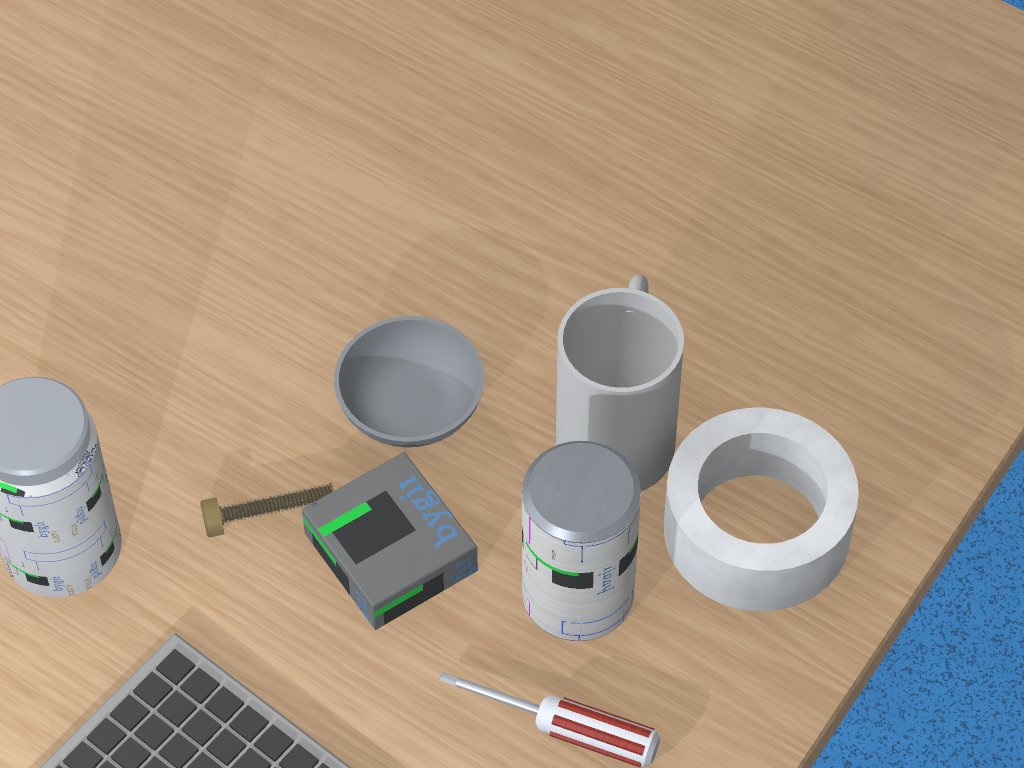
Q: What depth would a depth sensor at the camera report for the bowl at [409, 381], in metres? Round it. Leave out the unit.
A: 1.7
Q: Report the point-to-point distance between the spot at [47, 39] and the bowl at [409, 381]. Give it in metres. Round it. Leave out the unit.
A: 0.4
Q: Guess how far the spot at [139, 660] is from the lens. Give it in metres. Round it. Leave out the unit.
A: 1.6
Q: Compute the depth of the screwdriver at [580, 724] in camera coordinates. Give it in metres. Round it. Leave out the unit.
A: 1.6
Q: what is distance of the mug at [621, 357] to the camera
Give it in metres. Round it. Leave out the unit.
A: 1.7
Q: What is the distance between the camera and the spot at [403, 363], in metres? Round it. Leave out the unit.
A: 1.7
